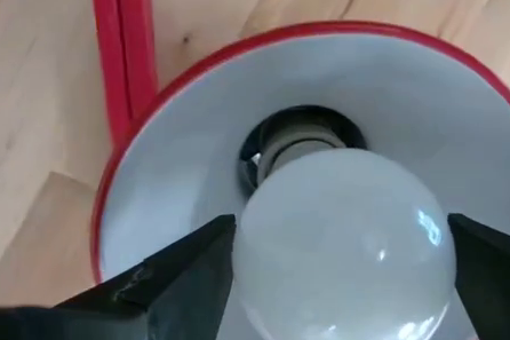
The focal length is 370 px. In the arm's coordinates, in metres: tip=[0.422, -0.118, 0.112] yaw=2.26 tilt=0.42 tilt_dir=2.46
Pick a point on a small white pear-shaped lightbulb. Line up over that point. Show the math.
Small white pear-shaped lightbulb: pixel (337, 250)
Spot straight below the gripper: (342, 228)
Error right in the picture ≈ -0.010 m
Error up in the picture ≈ 0.005 m, ignoring height (the point only appears below the landing spot because of the viewpoint)
Picture right, in the arm's axes = (cos(yaw), sin(yaw)) = (cos(2.26), sin(2.26)) = (-0.636, 0.772)
Picture up, in the arm's axes = (-sin(yaw), cos(yaw)) = (-0.772, -0.636)
Move = error right × picture right + error up × picture up = -0.010 × (-0.636, 0.772) + 0.005 × (-0.772, -0.636) = (0.003, -0.011) m
Target = tip + move = (0.422, -0.118) + (0.003, -0.011) = (0.425, -0.129) m
Length of the move = √(0.003² + (-0.011)²) = 0.011 m
Lined up already (within 0.02 m)? 0.011 < 0.02, so yes
